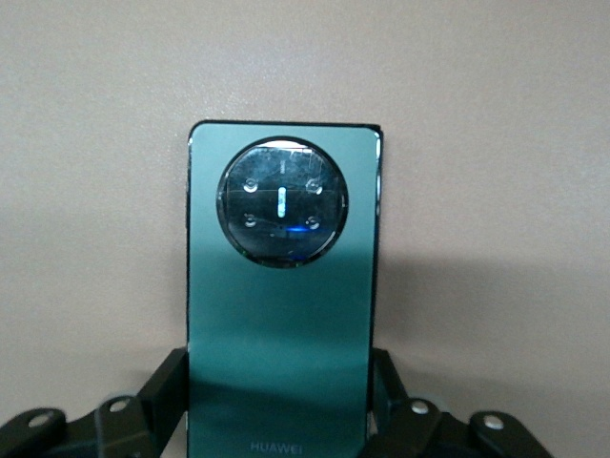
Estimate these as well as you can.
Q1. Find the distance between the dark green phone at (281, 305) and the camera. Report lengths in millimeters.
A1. 136 millimeters

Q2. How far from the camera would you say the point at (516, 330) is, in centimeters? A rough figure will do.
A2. 15 centimeters

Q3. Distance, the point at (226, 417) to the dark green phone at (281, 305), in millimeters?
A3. 48 millimeters

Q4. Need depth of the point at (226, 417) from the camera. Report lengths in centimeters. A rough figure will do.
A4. 14 centimeters

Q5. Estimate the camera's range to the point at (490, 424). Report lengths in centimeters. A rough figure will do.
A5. 10 centimeters

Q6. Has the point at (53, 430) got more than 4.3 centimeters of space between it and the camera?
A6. Yes

